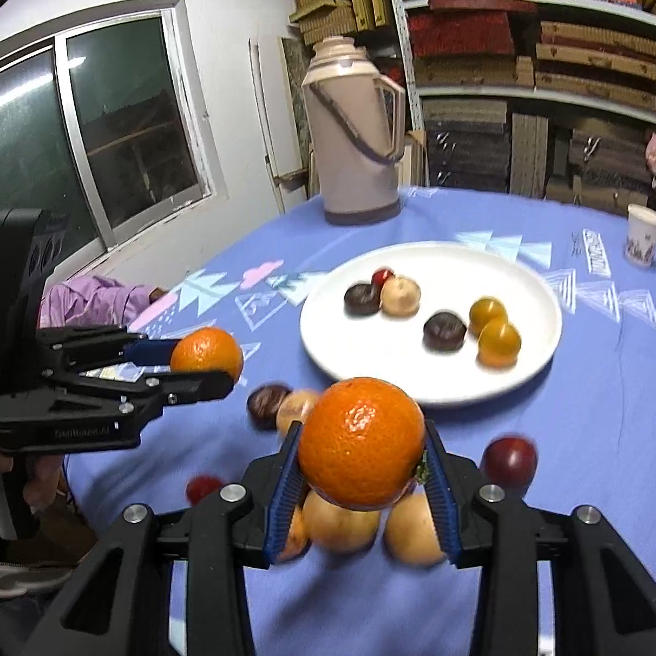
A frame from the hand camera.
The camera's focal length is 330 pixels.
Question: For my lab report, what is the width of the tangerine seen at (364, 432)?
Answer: I'd put it at 3.7 cm.

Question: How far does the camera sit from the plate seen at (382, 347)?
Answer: Looks like 31.9 cm.

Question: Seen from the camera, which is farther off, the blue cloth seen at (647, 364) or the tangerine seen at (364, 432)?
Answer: The blue cloth is further.

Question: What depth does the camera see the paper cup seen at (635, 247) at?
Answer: I'd estimate 37.9 cm.

